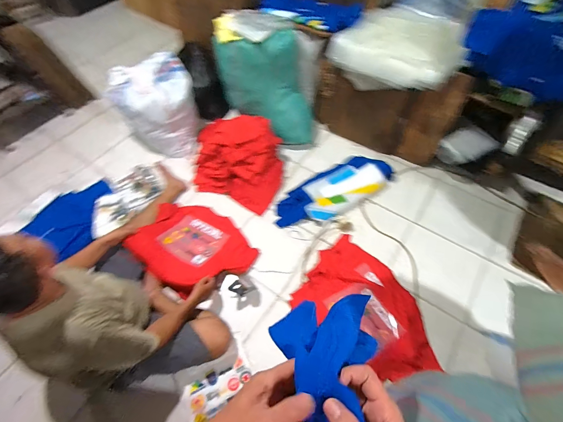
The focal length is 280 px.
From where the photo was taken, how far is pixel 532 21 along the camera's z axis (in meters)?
1.273

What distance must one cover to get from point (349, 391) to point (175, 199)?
1699 mm

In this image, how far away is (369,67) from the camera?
5.685ft

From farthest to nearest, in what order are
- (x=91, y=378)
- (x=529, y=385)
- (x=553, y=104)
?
(x=553, y=104) → (x=91, y=378) → (x=529, y=385)

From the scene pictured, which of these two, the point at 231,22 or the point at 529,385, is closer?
the point at 529,385

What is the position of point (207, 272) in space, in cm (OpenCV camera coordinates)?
(-38.5, 32.0, 146.4)

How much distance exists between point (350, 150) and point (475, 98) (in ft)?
2.385

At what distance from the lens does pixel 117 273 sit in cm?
139.7

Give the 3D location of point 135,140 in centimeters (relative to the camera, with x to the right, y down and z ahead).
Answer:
(-107.7, -51.9, 208.8)

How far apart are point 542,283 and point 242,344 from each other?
57.65 inches

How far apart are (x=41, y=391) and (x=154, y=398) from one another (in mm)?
510

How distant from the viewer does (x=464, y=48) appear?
140.5 centimetres

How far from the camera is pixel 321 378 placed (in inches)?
11.97

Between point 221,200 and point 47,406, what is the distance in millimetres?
1250

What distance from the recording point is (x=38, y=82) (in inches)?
78.93

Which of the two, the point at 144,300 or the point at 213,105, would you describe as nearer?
the point at 144,300

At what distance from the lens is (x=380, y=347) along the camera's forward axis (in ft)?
4.195

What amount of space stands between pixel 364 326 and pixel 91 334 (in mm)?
1092

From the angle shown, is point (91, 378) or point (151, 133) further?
point (151, 133)

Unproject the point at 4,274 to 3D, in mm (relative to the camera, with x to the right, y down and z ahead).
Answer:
(-683, 157, 696)

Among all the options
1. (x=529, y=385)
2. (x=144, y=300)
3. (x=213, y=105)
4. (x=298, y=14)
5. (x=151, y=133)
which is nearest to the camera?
(x=529, y=385)

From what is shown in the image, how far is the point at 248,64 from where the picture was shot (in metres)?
1.691

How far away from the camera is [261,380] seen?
322 mm
